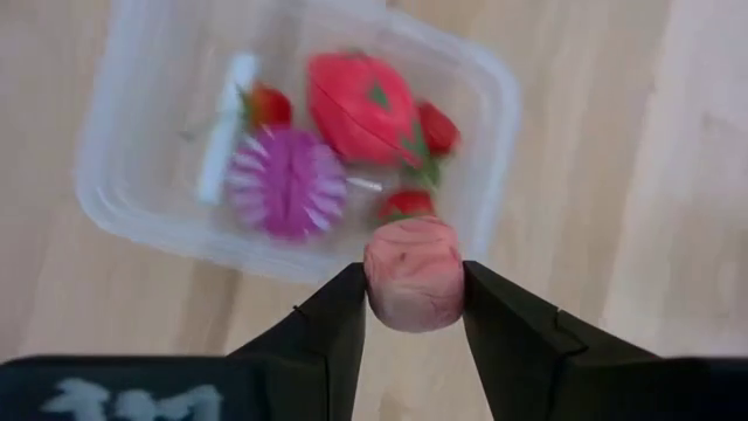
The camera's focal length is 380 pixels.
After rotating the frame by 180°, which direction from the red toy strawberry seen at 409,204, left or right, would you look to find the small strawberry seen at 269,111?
right
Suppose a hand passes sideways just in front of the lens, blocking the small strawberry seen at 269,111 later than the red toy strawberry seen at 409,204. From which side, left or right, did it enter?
right
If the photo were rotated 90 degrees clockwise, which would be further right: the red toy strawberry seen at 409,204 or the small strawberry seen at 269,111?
the small strawberry
